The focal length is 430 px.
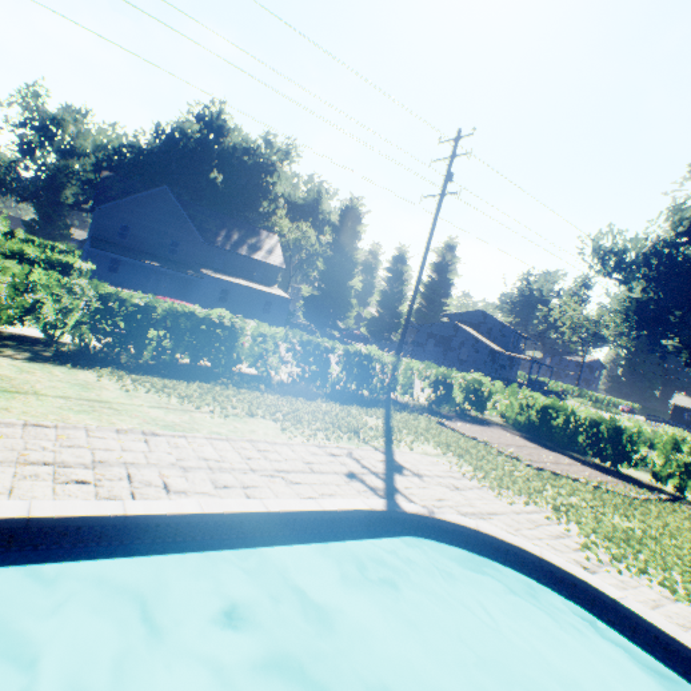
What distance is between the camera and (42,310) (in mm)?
9953

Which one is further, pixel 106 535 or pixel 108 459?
pixel 108 459

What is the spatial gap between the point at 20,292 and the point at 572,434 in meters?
18.4

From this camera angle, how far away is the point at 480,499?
8.45 metres

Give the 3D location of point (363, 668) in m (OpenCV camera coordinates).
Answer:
(0.26, 4.93, 6.97)

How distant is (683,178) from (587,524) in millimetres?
22100

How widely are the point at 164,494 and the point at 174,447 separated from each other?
5.00ft

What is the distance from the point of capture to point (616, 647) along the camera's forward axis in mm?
5883

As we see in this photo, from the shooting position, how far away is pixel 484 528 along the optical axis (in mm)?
6956

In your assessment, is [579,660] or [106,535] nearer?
[106,535]

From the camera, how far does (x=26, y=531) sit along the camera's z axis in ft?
13.5

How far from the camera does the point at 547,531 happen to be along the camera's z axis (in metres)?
7.78

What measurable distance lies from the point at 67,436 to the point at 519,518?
7520mm

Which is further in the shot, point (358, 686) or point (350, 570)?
point (358, 686)

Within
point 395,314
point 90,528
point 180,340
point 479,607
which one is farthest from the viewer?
point 395,314

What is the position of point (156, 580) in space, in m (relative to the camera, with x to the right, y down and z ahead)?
(-2.10, 2.59, 4.92)

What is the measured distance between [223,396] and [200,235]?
130 feet

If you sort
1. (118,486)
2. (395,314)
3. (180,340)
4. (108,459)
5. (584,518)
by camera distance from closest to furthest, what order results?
(118,486) → (108,459) → (584,518) → (180,340) → (395,314)

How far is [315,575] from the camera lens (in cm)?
619

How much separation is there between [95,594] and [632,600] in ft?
21.6

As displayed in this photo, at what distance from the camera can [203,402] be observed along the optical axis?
9399 millimetres

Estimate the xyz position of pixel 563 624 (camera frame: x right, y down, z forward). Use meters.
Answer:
(3.05, 3.88, 6.38)

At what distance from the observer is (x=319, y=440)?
9.22m
